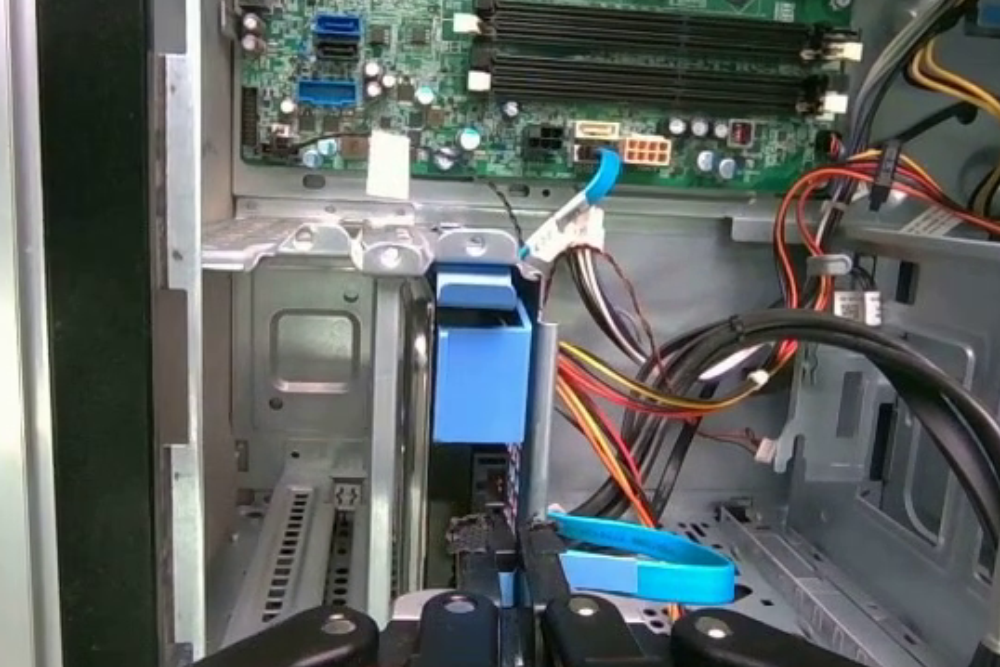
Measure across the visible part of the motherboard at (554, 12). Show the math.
True size ≈ 24.4 cm
Edges: (236, 12), (850, 12)
Apparent size = 850 - 236 = 614 px
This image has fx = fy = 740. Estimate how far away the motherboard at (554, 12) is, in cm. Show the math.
Distance from the camera = focal length * true size / apparent size = 740 * 24.4 / 614 = 29.4 cm
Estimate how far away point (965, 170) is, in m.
0.323
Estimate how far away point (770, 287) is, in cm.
32.5
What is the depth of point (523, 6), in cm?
28.1
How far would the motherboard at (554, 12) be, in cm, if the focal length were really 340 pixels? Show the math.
Distance from the camera = focal length * true size / apparent size = 340 * 24.4 / 614 = 13.5 cm
